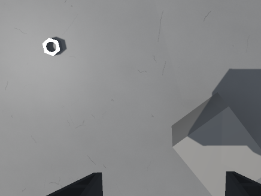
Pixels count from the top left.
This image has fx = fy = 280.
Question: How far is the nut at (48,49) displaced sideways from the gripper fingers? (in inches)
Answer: Left by 3.7 inches.

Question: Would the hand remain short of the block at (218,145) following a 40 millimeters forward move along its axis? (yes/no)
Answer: Yes.

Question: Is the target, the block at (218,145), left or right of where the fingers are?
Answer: Right.

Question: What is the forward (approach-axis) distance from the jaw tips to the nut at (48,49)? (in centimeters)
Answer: About 12.0 centimeters.

